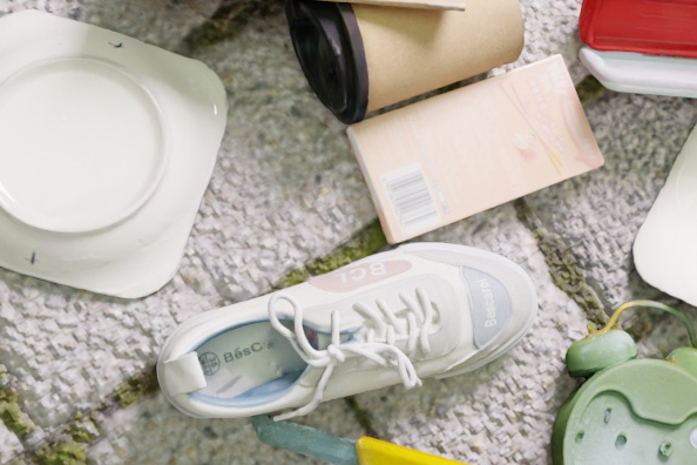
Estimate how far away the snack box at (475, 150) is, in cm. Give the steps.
Endpoints: (366, 186), (581, 104)
True size ≈ 15.6 cm
Size in pixels = sqrt((581 - 366)^2 + (186 - 104)^2) = 230 px
Focal length ≈ 1080 px
Distance from the camera = focal length * true size / size in pixels = 1080 * 15.6 / 230 = 73.3 cm
